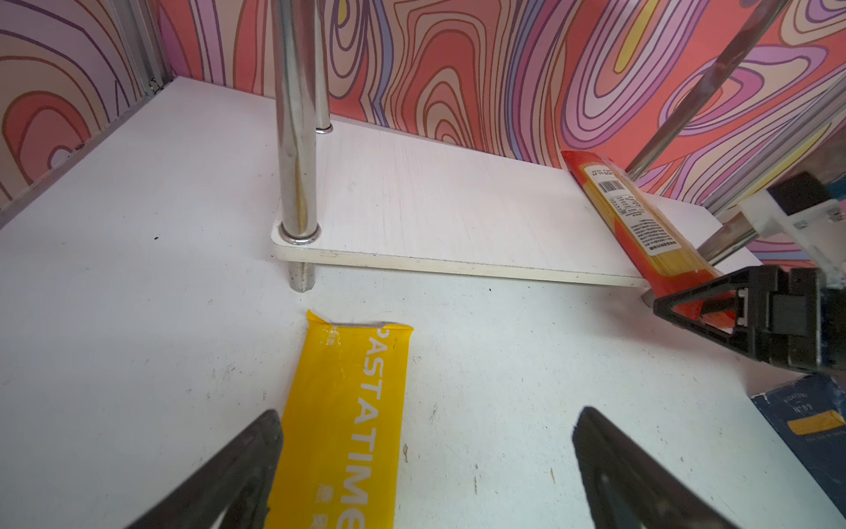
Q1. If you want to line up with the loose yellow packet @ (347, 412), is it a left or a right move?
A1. To reach the loose yellow packet @ (347, 412), the hand has to go left.

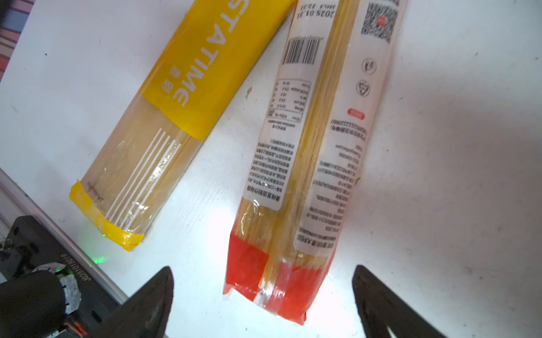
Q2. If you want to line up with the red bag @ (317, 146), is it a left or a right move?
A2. To reach the red bag @ (317, 146), the hand has to go right.

